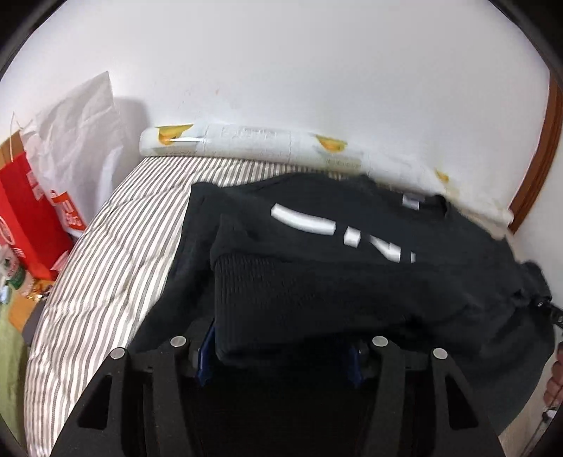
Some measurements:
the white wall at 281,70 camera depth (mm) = 243
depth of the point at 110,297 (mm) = 138
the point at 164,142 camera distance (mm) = 267
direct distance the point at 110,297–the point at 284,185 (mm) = 199
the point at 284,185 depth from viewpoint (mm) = 219
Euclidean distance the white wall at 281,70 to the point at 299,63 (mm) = 30
